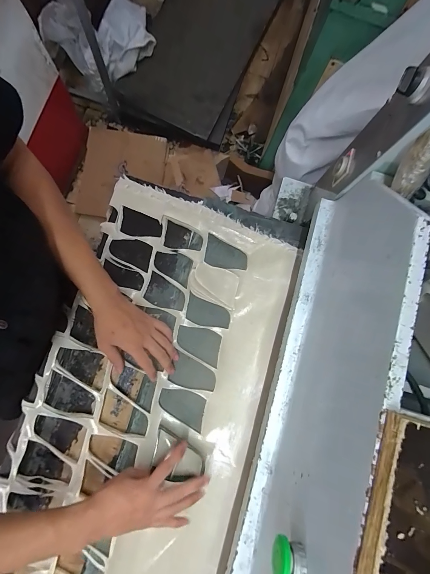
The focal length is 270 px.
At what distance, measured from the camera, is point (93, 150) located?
5.740 feet

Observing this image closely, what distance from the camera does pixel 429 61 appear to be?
30.9 centimetres

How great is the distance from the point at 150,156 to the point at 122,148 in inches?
7.68

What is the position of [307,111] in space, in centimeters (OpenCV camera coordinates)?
(32.1, -60.8, 93.6)

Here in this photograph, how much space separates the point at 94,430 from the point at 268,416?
0.977ft

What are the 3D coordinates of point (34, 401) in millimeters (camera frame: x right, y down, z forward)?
(-297, 189, 444)

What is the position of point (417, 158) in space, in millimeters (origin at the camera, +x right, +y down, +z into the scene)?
(236, -149, 313)

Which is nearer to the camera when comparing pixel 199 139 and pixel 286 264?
pixel 286 264

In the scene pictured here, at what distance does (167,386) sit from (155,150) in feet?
5.491

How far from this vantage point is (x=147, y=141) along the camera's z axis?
1742mm

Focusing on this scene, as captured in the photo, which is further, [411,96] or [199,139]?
[199,139]

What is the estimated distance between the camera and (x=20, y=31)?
1.044 metres

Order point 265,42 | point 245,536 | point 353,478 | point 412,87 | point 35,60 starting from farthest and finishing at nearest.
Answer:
1. point 265,42
2. point 35,60
3. point 353,478
4. point 245,536
5. point 412,87

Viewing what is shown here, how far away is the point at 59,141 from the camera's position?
4.770 feet

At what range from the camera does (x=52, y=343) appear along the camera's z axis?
0.465 meters

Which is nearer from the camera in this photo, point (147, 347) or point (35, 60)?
point (147, 347)

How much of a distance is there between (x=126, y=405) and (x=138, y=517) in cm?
16.6

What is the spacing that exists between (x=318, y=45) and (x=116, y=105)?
1.285m

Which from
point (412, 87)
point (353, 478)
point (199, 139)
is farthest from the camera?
point (199, 139)

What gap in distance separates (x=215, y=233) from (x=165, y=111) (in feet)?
4.902

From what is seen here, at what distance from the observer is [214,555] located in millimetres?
469

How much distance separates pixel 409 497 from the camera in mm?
205

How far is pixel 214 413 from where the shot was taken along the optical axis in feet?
1.629
